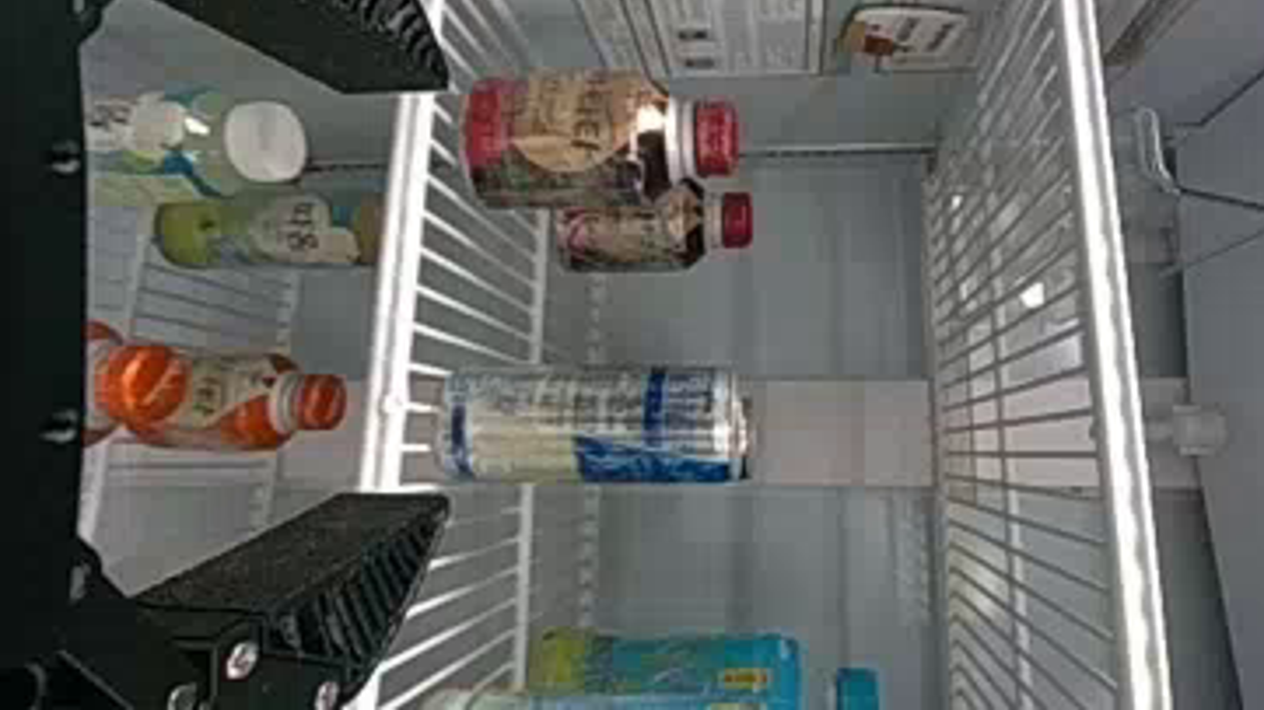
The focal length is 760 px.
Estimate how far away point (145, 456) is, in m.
0.530
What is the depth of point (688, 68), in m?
0.508
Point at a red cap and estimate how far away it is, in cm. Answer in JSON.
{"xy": [719, 127], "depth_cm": 35.6}
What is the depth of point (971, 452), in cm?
50.3
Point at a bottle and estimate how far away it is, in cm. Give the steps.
Location: (579, 138)
Edges: (463, 138), (737, 138)
Apparent size = 737 - 463 = 274 px
Actual size ≈ 12.7 cm
Depth = focal length * actual size / apparent size = 760 * 12.7 / 274 = 35.2 cm
